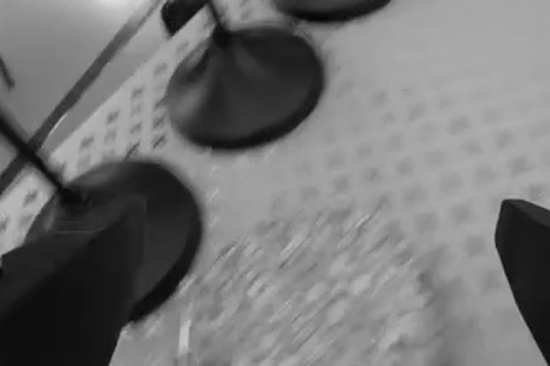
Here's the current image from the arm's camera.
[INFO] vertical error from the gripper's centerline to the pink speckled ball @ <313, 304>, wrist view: 0.020 metres down
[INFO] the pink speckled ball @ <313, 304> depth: 0.115 metres
